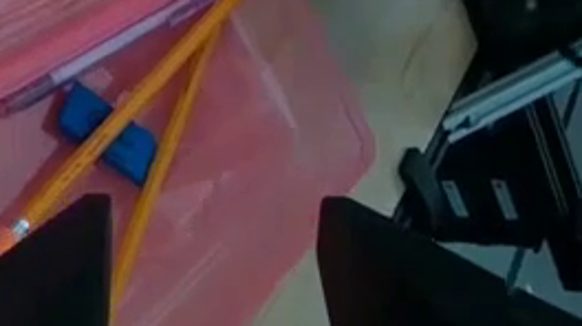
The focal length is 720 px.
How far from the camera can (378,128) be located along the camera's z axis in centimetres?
49.0

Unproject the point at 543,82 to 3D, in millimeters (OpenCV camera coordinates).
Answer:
(189, -63, 587)

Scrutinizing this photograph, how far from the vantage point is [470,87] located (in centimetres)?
61.3

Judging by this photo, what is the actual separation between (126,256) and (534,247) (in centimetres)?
54.5

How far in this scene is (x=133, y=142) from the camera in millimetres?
291

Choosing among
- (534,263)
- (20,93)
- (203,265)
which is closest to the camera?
(20,93)

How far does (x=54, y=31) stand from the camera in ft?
0.885

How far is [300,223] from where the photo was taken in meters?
0.403

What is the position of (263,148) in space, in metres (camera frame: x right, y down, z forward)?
(-0.016, -0.008, 0.380)

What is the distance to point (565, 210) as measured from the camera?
72.5cm

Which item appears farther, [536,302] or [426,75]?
[426,75]

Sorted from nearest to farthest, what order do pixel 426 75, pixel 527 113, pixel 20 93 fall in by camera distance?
pixel 20 93 → pixel 426 75 → pixel 527 113

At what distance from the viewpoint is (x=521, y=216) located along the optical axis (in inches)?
28.77

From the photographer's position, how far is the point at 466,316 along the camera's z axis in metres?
0.074

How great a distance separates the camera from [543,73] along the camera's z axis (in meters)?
0.585

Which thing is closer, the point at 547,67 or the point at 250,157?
the point at 250,157

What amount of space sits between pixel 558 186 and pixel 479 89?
0.166 m

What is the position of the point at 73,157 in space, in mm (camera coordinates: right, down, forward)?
(-83, -2, 264)

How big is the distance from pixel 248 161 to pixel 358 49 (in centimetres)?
14.2

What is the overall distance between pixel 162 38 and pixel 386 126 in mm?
222

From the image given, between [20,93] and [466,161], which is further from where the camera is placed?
[466,161]

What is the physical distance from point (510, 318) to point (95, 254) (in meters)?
0.045

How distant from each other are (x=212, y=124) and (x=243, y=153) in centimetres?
2.7
